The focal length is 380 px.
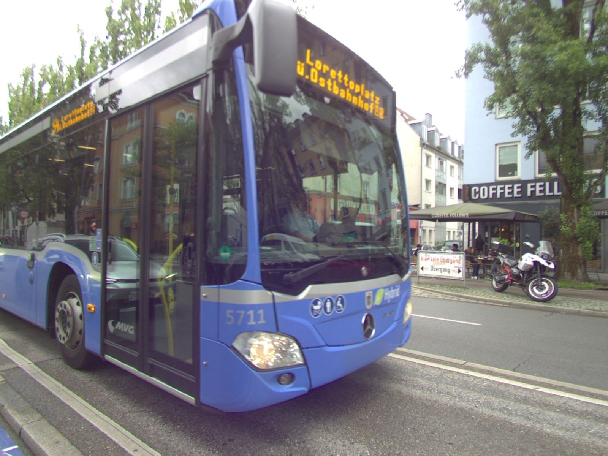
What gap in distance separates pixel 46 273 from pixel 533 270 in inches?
402

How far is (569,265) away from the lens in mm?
12968

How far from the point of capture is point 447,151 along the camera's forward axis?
1959 inches

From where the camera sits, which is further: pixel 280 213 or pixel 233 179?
pixel 280 213

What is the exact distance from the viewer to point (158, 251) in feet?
8.53

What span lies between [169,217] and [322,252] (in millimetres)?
1224

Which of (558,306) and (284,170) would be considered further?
(558,306)

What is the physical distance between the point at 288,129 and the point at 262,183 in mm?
2243

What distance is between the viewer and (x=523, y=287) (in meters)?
9.88

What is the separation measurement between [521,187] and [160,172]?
20.4 m

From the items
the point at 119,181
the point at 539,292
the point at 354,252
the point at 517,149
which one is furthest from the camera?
the point at 517,149

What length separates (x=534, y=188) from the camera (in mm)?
18965

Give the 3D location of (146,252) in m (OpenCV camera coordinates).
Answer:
(-1.34, 0.20, 3.13)

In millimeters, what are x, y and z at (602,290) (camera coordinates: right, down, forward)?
(8662, 1755, 11631)

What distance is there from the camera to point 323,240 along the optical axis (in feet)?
10.8

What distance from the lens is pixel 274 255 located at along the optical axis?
274 cm

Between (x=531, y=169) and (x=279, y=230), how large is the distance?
18682mm

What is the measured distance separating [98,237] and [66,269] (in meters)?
0.67

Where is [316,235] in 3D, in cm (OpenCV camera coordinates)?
(11, 6, 344)

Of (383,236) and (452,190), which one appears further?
(452,190)

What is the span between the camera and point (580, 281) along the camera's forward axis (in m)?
12.7

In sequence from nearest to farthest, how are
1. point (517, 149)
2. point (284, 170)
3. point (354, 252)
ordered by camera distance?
point (354, 252) < point (284, 170) < point (517, 149)

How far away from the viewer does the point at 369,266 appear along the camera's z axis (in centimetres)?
394
